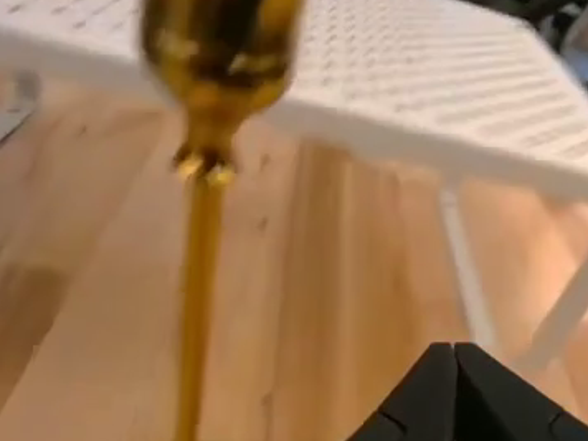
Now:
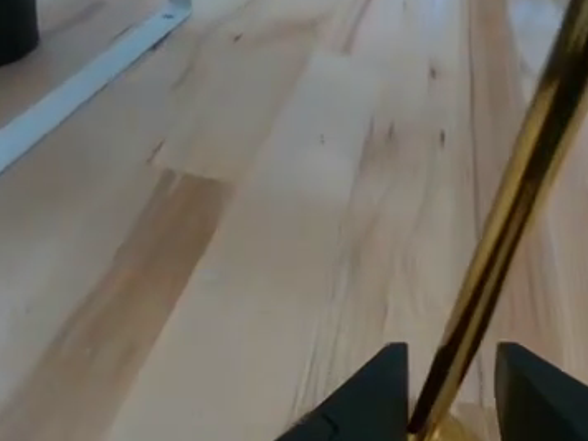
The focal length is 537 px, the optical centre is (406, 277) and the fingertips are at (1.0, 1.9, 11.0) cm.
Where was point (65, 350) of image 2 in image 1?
out of view
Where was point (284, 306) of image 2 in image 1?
[111, 383]
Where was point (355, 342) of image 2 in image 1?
[168, 410]
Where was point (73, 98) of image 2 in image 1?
out of view
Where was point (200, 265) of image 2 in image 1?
[39, 350]
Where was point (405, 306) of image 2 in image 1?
[214, 377]
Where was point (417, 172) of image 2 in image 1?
[237, 256]
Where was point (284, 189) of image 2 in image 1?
[119, 277]
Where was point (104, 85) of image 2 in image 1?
out of view
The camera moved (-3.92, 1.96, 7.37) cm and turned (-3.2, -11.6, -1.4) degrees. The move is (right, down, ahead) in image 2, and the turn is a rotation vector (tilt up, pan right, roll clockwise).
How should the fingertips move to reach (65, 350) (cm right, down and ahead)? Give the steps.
Same point in image 1: out of view, so can't triangulate
Estimated depth ≈ 15.7 cm
Right of the camera = (x - centre x) * depth / focal length = (65 - 406) * 15.7 / 537 = -10.0 cm
Down from the camera = (y - centre y) * depth / focal length = (350 - 277) * 15.7 / 537 = 2.1 cm
Offset = (right, down, depth) - fingertips = (-10.0, 2.1, 15.7) - (1.0, 1.9, 11.0) = (-11.0, 0.2, 4.7) cm
Is that point where the fingertips would close? no
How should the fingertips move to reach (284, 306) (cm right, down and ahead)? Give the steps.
Same point in image 1: (111, 383)
Lens distortion: too large to triangulate
Estimated depth ≈ 18.6 cm
Right of the camera = (x - centre x) * depth / focal length = (284 - 406) * 18.6 / 537 = -4.2 cm
Down from the camera = (y - centre y) * depth / focal length = (306 - 277) * 18.6 / 537 = 1.0 cm
Offset = (right, down, depth) - fingertips = (-4.2, 1.0, 18.6) - (1.0, 1.9, 11.0) = (-5.2, -0.9, 7.6) cm
Is that point where the fingertips would close? no
